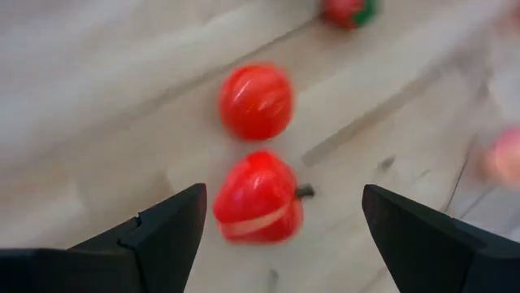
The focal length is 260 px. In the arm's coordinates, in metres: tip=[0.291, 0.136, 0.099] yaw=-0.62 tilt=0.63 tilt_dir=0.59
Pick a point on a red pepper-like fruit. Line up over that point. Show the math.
Red pepper-like fruit: pixel (259, 207)
Going straight down, the gripper lands at: (261, 199)
Error right in the picture: about -0.001 m
Error up in the picture: about -0.004 m
Picture right, in the arm's axes = (cos(yaw), sin(yaw)) = (cos(-0.62), sin(-0.62)) = (0.814, -0.581)
Picture up, in the arm's axes = (-sin(yaw), cos(yaw)) = (0.581, 0.814)
Move = error right * picture right + error up * picture up = -0.001 * (0.814, -0.581) + (-0.004) * (0.581, 0.814) = (-0.003, -0.003) m
Target = tip + move = (0.291, 0.136) + (-0.003, -0.003) = (0.288, 0.133) m
Length of the move = sqrt((-0.003)^2 + (-0.003)^2) = 0.004 m
Lined up already (within 0.02 m)? 0.004 < 0.02, so yes
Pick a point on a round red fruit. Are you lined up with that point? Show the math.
Round red fruit: pixel (255, 101)
Going straight down, the gripper lands at: (261, 199)
Error right in the picture: about -0.003 m
Error up in the picture: about 0.061 m
Picture right, in the arm's axes = (cos(yaw), sin(yaw)) = (cos(-0.62), sin(-0.62)) = (0.814, -0.581)
Picture up, in the arm's axes = (-sin(yaw), cos(yaw)) = (0.581, 0.814)
Move = error right * picture right + error up * picture up = -0.003 * (0.814, -0.581) + 0.061 * (0.581, 0.814) = (0.033, 0.051) m
Target = tip + move = (0.291, 0.136) + (0.033, 0.051) = (0.324, 0.187) m
Length of the move = sqrt(0.033^2 + 0.051^2) = 0.061 m
Lined up (within 0.02 m)? 0.061 >= 0.02, so no
